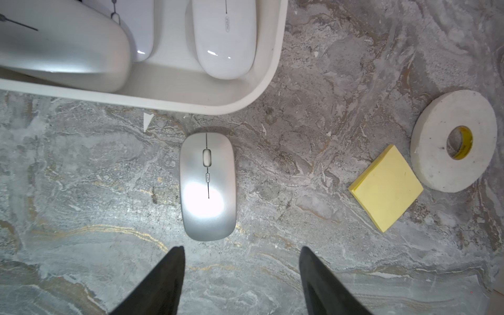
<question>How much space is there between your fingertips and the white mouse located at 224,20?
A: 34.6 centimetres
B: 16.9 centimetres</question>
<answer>B: 16.9 centimetres</answer>
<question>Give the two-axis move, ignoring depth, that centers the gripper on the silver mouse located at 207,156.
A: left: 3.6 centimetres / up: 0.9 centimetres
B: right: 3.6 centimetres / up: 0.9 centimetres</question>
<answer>A: left: 3.6 centimetres / up: 0.9 centimetres</answer>
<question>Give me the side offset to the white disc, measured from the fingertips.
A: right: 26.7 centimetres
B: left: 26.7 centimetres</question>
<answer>A: right: 26.7 centimetres</answer>
